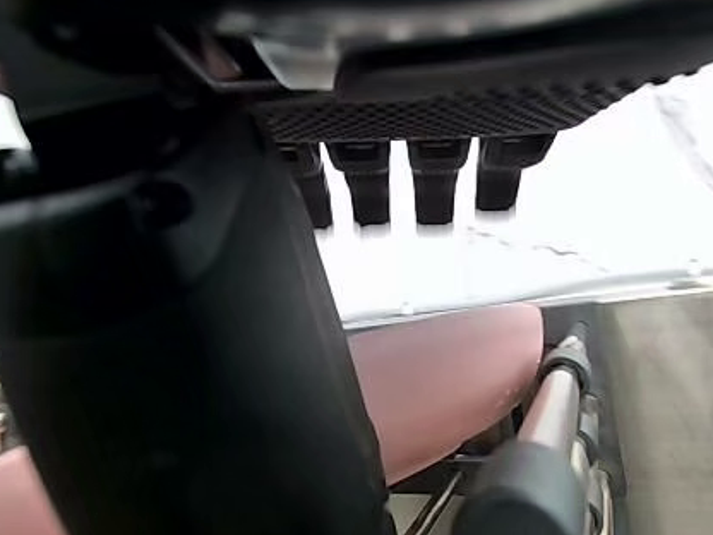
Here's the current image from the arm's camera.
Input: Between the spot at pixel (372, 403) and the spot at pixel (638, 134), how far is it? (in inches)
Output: ~12.3in
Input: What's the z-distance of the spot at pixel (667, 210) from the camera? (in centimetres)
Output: The spot at pixel (667, 210) sits about 32.7cm away.
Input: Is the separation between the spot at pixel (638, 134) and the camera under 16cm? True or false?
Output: False.
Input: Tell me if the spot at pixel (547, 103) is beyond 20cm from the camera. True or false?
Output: False.
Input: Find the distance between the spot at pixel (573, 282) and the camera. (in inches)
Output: Around 13.9in.
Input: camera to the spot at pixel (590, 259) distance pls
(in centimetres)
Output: Roughly 34.7cm from the viewpoint.
